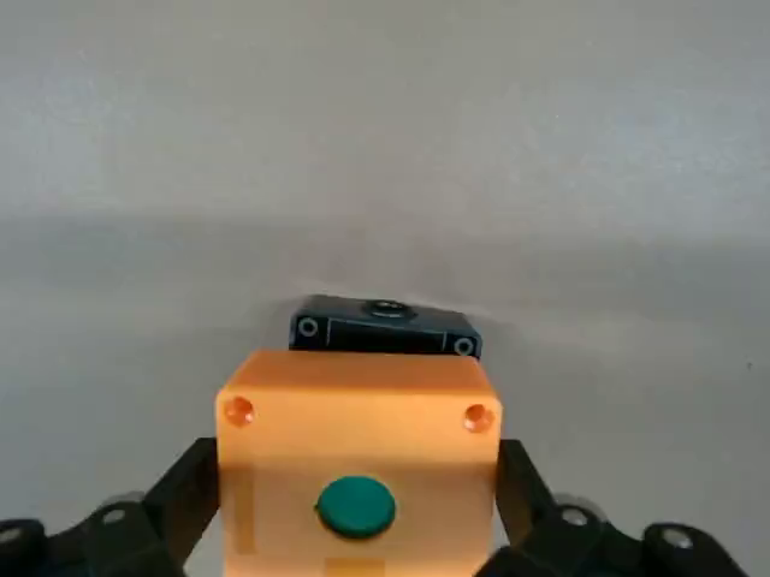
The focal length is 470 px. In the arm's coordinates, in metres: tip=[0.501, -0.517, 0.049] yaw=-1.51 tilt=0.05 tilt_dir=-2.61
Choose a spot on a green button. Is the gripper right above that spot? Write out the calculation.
Green button: pixel (355, 507)
Spot straight below the gripper: (362, 446)
Error right in the picture ≈ -0.001 m
Error up in the picture ≈ -0.003 m
Picture right, in the arm's axes = (cos(yaw), sin(yaw)) = (cos(-1.51), sin(-1.51)) = (0.061, -0.998)
Picture up, in the arm's axes = (-sin(yaw), cos(yaw)) = (0.998, 0.061)
Move = error right × picture right + error up × picture up = -0.001 × (0.061, -0.998) + (-0.003) × (0.998, 0.061) = (-0.003, 0.001) m
New position = tip + move = (0.501, -0.517) + (-0.003, 0.001) = (0.498, -0.516) m
Distance to move = √((-0.003)² + 0.001²) = 0.003 m
Lined up (within 0.02 m)? 0.003 < 0.02, so yes
